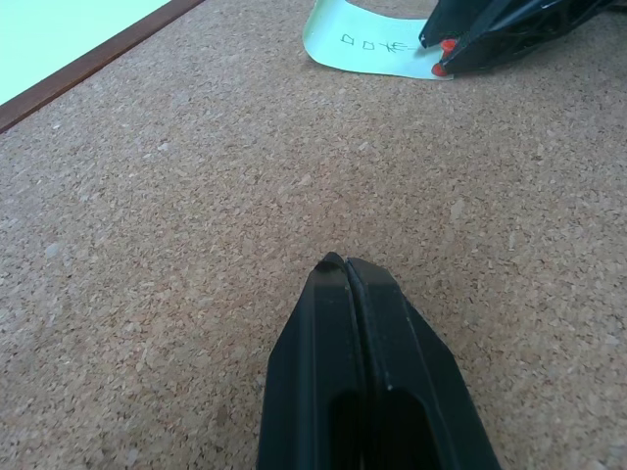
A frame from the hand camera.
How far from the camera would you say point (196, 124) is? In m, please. 0.155 m
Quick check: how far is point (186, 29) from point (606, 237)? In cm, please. 21.8 cm
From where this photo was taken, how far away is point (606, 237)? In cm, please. 10.4 cm
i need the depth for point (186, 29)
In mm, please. 210 mm
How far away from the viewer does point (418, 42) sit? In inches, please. 6.9 in
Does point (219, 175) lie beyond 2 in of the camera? yep
